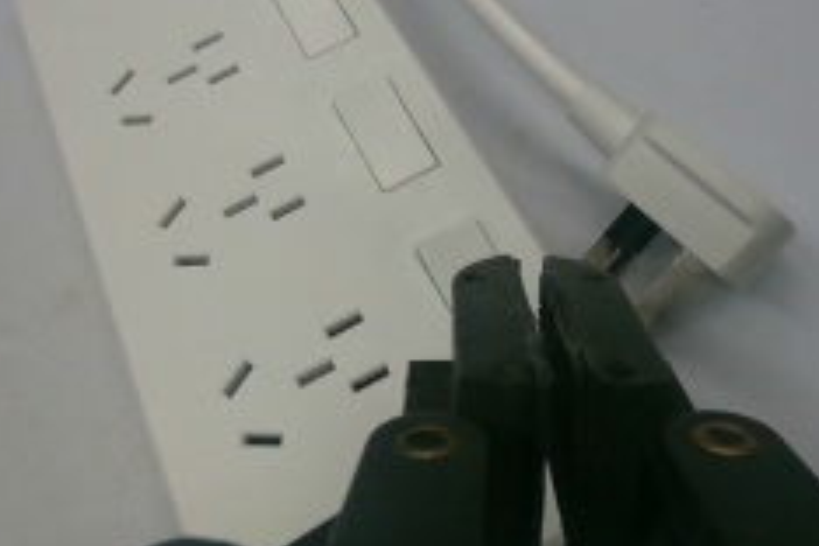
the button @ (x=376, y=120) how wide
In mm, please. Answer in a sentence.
To grasp the button @ (x=376, y=120), the gripper must open about 14 mm.
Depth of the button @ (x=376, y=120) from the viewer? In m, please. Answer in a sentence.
From where the picture was taken, the button @ (x=376, y=120) is about 0.170 m away.
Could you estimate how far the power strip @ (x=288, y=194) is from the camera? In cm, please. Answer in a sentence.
Looking through the camera, the power strip @ (x=288, y=194) is about 16.6 cm away.
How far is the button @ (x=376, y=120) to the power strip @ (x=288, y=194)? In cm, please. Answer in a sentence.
From the button @ (x=376, y=120) to the power strip @ (x=288, y=194) it is 2.6 cm.
